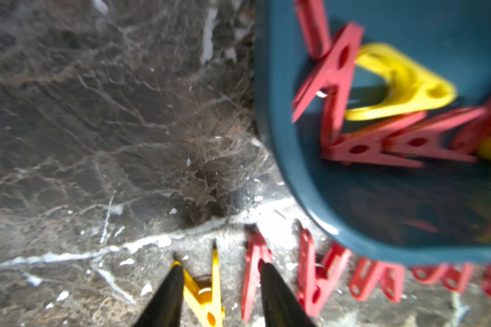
Question: Still short of the red clothespin near (259, 254) after the jaws advance 4cm straight ahead?
Answer: No

Question: Alignment to the yellow clothespin near (419, 90), two components please: lateral and vertical. Measure in centimetres.
Answer: Along its own axes, the gripper should go toward the yellow clothespin near (419, 90) by 10.1cm to the right and 7.6cm up.

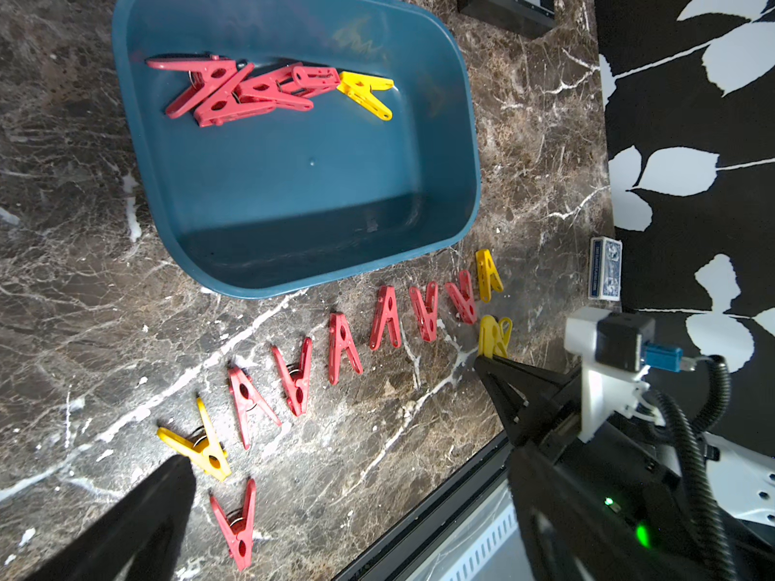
Question: Still short of the yellow clothespin near (206, 452) after the jaws advance 10cm straight ahead?
Answer: No

Question: Alignment to the red clothespin near (238, 533), two components please: lateral and vertical. Measure in centimetres.
Answer: Along its own axes, the gripper should go toward the red clothespin near (238, 533) by 7.8cm to the left and 16.6cm down.

